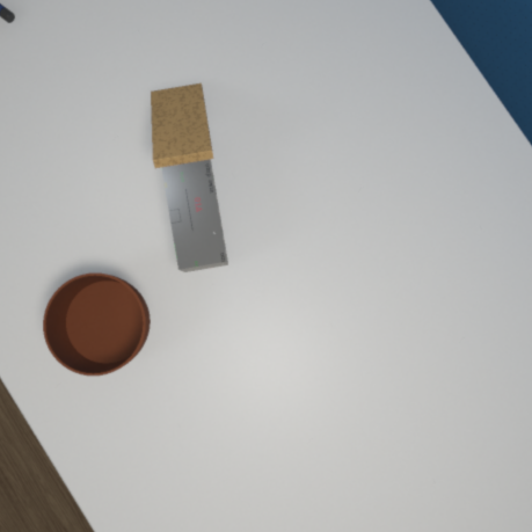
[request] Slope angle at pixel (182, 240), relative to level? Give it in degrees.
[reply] 0
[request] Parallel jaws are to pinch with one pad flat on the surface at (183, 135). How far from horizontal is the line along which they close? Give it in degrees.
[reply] 54
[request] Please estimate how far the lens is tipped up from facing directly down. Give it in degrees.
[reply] 5
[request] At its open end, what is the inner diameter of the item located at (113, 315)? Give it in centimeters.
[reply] 8.0
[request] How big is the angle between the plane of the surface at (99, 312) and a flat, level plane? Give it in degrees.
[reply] 0
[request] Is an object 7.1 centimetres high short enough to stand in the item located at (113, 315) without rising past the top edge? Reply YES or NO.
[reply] NO
